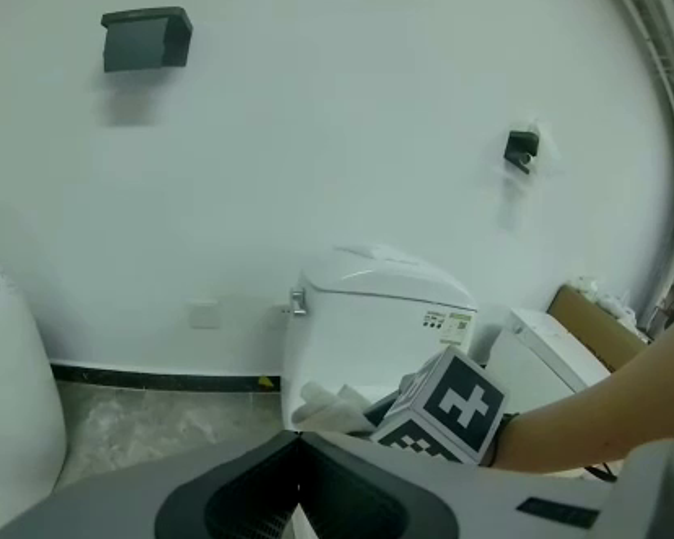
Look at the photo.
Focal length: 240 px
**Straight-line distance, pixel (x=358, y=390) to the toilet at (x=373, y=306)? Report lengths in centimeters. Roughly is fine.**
~18 cm

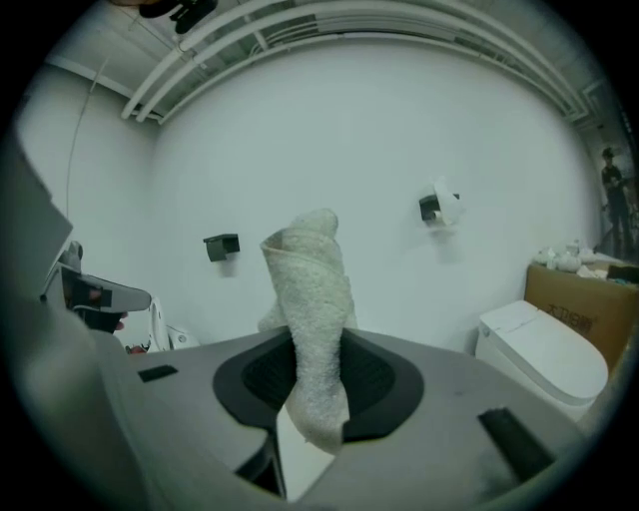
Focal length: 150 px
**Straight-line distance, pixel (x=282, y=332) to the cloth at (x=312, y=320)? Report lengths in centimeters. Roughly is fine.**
~2 cm

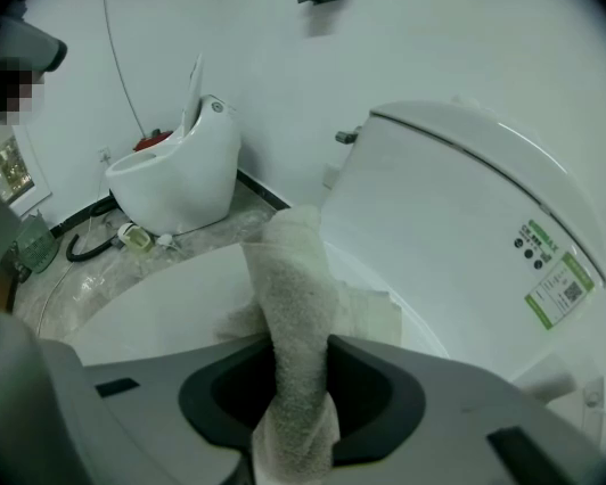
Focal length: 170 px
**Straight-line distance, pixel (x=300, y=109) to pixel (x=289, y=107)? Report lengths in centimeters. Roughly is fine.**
~7 cm

